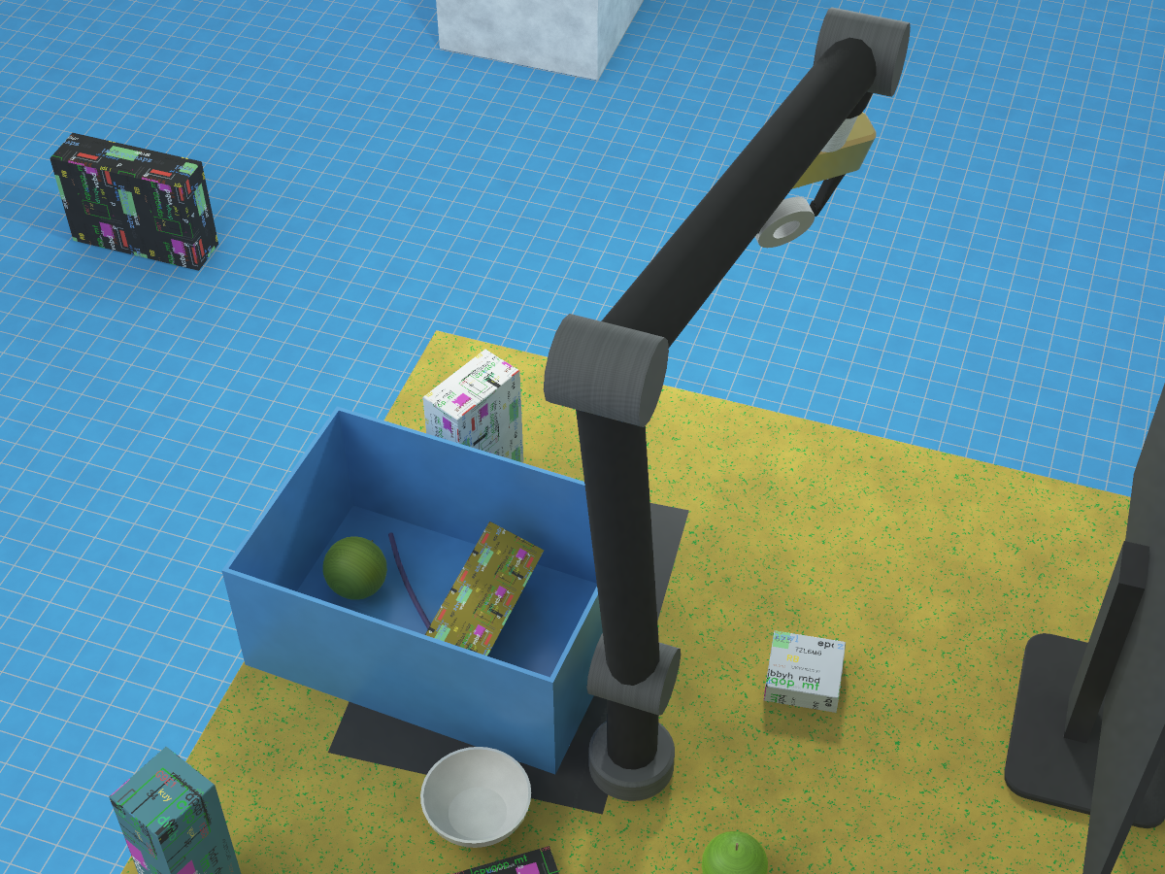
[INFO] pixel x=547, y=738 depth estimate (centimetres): 182
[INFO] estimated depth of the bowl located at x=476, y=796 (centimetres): 185
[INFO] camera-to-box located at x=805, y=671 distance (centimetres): 192
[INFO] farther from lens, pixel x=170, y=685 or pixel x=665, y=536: pixel x=170, y=685
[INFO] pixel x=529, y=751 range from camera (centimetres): 186
